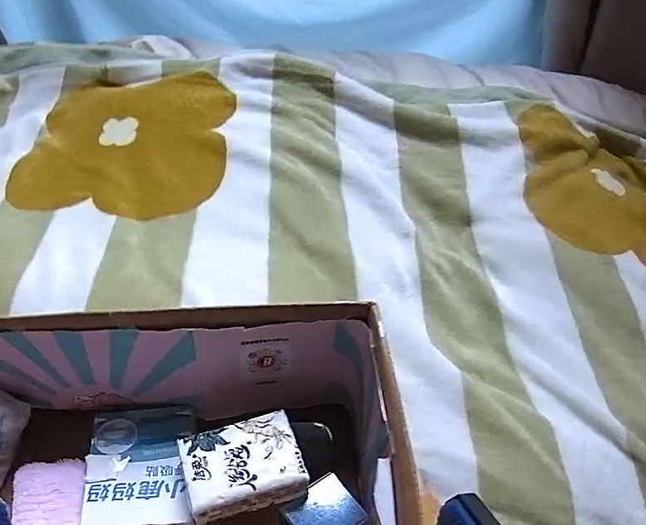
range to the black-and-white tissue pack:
24 cm
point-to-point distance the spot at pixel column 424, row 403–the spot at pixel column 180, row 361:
16 cm
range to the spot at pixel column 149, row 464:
26 cm
